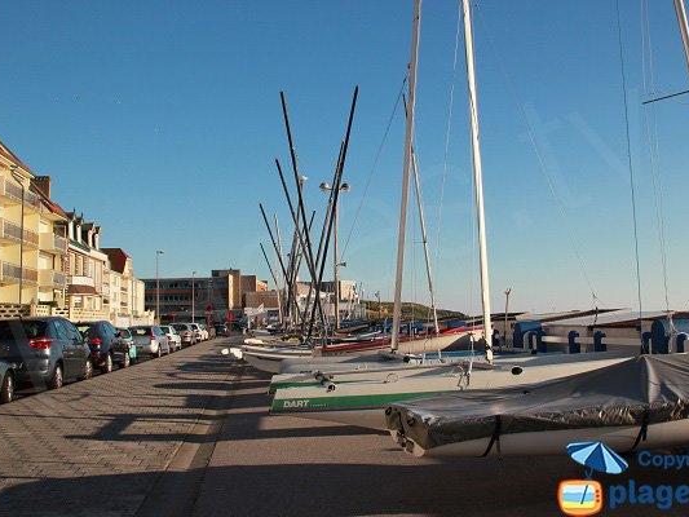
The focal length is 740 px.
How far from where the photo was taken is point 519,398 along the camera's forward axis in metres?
7.18

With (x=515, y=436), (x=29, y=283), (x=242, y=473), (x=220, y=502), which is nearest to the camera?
(x=515, y=436)

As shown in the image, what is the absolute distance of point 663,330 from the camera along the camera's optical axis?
12422 millimetres

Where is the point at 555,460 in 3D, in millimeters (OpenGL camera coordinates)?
(2404, -2308, -8457)

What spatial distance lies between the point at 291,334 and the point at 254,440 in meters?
21.7

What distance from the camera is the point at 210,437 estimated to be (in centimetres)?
1133

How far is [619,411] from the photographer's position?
6.19 meters

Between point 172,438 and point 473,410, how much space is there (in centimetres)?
580

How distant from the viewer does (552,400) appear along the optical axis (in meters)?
6.81

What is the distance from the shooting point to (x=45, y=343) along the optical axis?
16.3 meters

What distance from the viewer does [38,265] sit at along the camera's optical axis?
2096 inches

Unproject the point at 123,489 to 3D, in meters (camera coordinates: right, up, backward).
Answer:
(-2.26, -2.36, -7.63)

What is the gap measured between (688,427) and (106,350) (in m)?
20.1

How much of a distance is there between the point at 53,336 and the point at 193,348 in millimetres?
26823

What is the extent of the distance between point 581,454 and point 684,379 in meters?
2.35

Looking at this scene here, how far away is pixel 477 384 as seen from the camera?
9.76 metres

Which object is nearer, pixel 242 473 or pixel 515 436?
pixel 515 436

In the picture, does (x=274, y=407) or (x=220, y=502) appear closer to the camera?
(x=220, y=502)

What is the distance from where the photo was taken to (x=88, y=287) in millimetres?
65715

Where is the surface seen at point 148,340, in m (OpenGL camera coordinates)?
(-8.43, -3.52, -32.08)

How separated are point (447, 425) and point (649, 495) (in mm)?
2151

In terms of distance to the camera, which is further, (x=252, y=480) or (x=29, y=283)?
(x=29, y=283)

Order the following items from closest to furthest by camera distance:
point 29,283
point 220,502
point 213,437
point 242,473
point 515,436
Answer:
point 515,436 < point 220,502 < point 242,473 < point 213,437 < point 29,283
